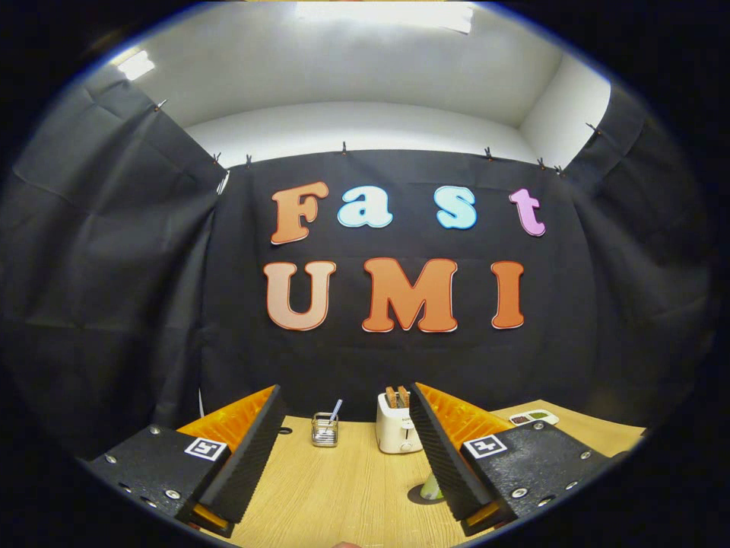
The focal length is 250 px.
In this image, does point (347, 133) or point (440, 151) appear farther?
point (347, 133)

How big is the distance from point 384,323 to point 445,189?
713 mm

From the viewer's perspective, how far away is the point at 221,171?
45.48 inches

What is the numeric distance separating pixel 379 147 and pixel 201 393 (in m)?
1.629

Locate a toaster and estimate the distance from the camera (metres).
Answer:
(396, 426), 0.467 metres

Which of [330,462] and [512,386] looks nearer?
[330,462]

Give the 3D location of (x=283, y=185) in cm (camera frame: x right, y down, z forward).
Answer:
(-39.0, -50.0, 110.0)

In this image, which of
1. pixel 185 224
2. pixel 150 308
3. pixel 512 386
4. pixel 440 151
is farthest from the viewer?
pixel 440 151

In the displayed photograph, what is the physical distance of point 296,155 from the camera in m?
1.264

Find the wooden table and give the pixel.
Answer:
(326, 487)

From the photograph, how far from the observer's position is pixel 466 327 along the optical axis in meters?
0.801

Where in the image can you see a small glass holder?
(325, 429)

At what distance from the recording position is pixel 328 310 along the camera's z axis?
0.844 meters

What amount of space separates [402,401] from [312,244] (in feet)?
2.310

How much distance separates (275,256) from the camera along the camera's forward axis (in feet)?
3.092

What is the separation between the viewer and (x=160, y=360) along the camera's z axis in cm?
62.5

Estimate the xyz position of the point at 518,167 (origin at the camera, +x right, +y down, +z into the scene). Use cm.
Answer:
(88.0, -69.7, 109.9)

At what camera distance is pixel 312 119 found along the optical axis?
6.369ft

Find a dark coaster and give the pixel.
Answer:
(419, 498)

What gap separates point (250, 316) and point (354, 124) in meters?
2.078

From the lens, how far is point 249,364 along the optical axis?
810mm
